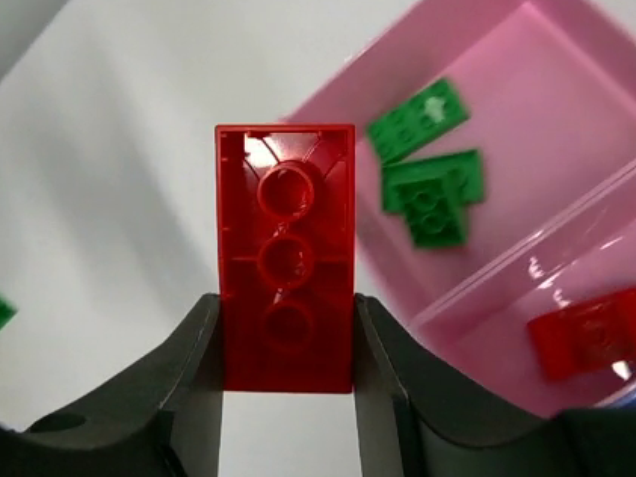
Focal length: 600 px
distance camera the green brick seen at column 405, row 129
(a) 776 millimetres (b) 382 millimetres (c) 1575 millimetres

(b) 382 millimetres

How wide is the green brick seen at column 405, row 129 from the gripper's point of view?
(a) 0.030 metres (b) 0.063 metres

(a) 0.030 metres

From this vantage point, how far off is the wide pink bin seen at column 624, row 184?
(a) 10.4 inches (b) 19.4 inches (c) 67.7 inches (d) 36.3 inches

(a) 10.4 inches

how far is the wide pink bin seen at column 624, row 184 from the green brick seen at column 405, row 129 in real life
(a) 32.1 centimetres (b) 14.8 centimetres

(b) 14.8 centimetres

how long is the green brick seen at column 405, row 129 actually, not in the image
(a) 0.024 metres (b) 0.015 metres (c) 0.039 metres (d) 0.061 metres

(d) 0.061 metres

